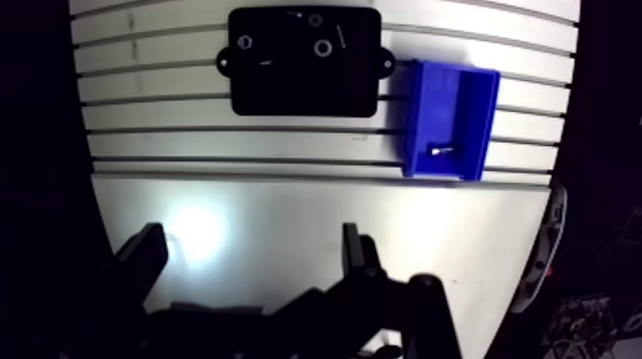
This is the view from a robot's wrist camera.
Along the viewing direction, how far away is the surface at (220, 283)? Around 649 millimetres.
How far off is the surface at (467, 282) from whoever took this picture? Around 619 millimetres.
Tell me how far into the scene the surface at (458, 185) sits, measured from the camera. Around 540 millimetres.
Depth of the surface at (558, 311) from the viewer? Around 1844 millimetres.
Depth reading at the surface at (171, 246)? Around 617 millimetres.
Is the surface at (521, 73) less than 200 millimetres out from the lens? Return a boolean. False
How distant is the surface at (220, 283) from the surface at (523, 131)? Around 584 millimetres.
